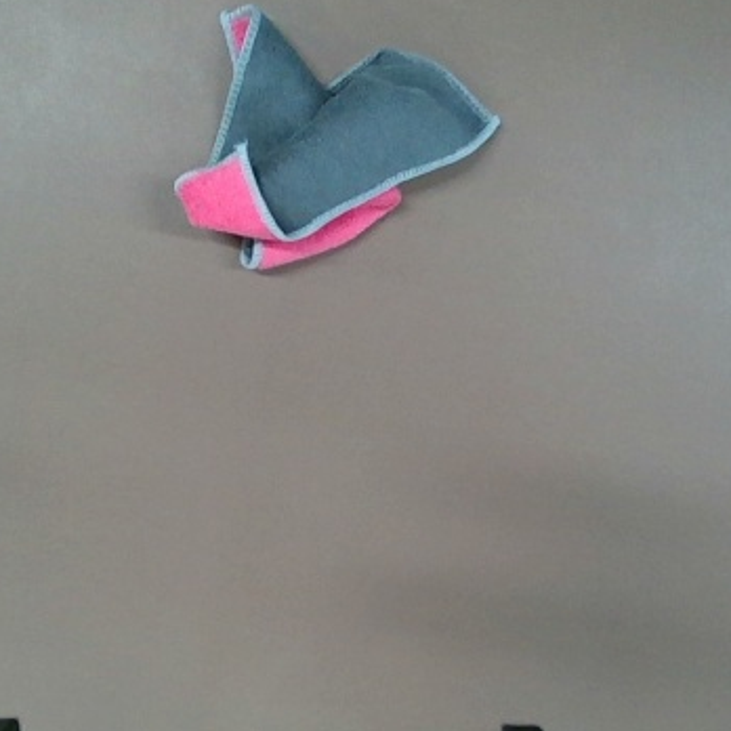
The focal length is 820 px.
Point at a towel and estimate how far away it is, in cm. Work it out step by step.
Pixel: (309, 158)
Endpoints: (305, 256), (363, 59)
Span in pixels = √((363 − 305)² + (256 − 59)²) = 205 px
Physical span ≈ 12.7 cm
Distance = focal length × physical span / span in pixels = 820 × 12.7 / 205 = 50.8 cm
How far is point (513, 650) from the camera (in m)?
0.600
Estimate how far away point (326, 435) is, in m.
0.563
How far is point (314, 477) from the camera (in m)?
0.570
